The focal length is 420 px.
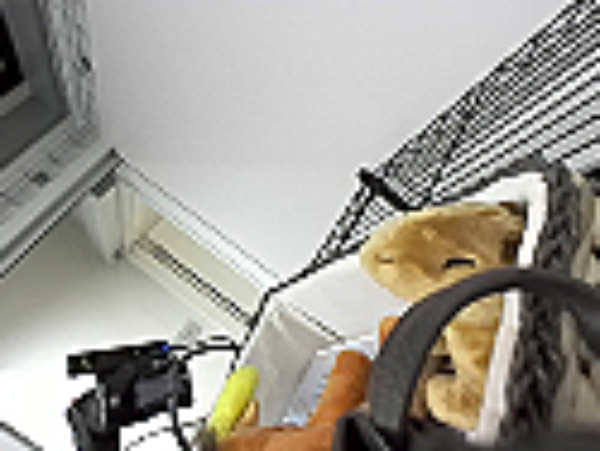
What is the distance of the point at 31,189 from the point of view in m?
1.376

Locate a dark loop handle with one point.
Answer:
[487,285]

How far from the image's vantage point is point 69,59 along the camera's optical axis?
118.4 centimetres

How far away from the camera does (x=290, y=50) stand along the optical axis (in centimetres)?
77.2

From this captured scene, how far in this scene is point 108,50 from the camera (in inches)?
42.67

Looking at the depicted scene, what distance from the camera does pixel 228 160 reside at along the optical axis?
46.27 inches

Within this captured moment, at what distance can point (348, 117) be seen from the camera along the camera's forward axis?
81.9cm

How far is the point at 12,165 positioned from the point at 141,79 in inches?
24.33

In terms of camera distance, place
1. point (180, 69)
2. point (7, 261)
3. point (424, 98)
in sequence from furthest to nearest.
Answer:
point (7, 261), point (180, 69), point (424, 98)

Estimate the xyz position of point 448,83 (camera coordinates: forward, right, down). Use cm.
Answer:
(65.1, 23.3, -22.2)

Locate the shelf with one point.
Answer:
(544, 107)

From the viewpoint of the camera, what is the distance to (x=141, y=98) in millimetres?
1173

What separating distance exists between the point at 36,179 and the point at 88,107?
0.962 ft

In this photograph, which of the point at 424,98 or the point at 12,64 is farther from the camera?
the point at 12,64

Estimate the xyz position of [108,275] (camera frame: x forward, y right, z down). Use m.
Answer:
(2.577, -1.169, 0.308)

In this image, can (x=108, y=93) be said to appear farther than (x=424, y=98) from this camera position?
Yes

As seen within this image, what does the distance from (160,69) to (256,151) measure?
300 mm

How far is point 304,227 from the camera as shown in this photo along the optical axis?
1226mm

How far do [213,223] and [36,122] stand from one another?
0.682 meters
